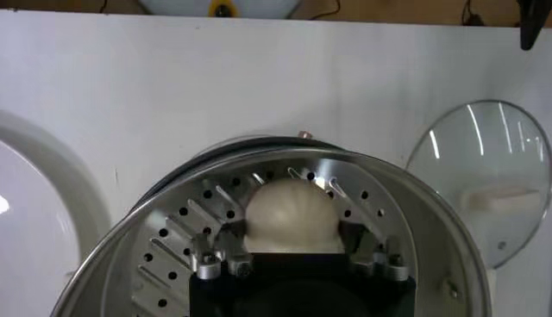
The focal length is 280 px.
Camera-wise, the steamed baozi near (292, 215) or the surface at (167, 27), which is closer?
Answer:
The steamed baozi near (292, 215)
Say whether the surface at (76, 177) is located less than 80 centimeters from the camera that shot this. Yes or no?
Answer:
Yes
What distance is there between the steamed baozi near (292, 215) and the surface at (366, 208)? In centimeters, please.
Answer:
7.4 centimeters
From the surface at (172, 78), how far is the surface at (184, 290)? In centimeters, please.
Answer:
24.0 centimeters
Can you tell how far the surface at (492, 238) is from the camera? In centimeters, please.
Answer:
46.9 centimeters
What is the Euclidean distance between the surface at (114, 266) and the surface at (492, 238)? In centimeters, please.
Answer:
54.8 centimeters
Quick one: depth of the surface at (172, 78)? In centimeters, please.
Answer:
34.2 centimeters
What's the distance between the surface at (76, 177) and the surface at (167, 27)? In centimeters, please.
Answer:
20.9 centimeters
